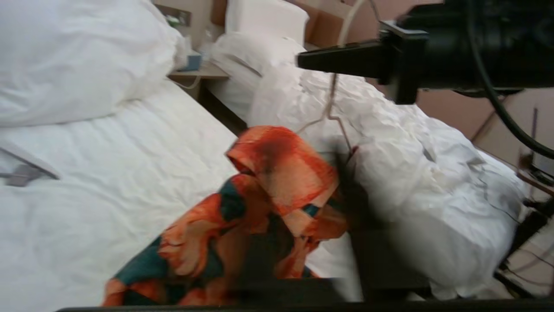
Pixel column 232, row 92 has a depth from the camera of 173.6 cm.
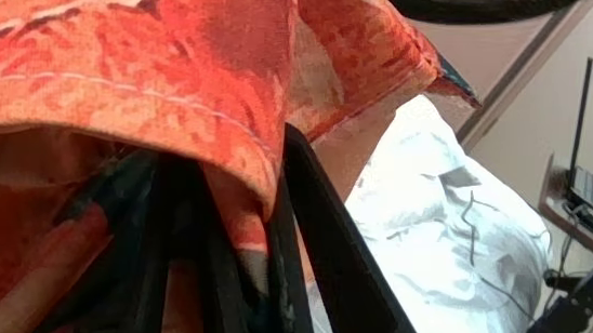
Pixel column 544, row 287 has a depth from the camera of 151.3 cm.
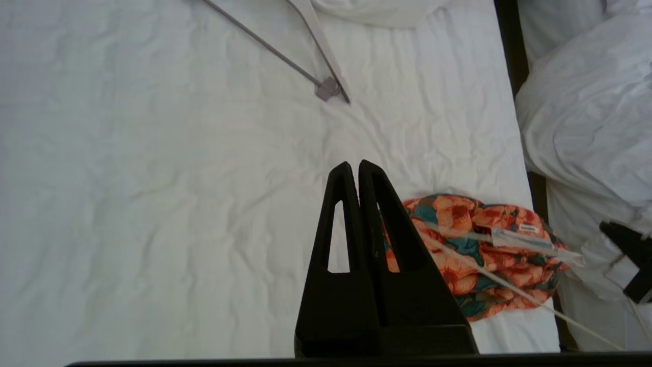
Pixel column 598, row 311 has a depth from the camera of 108.1 cm.
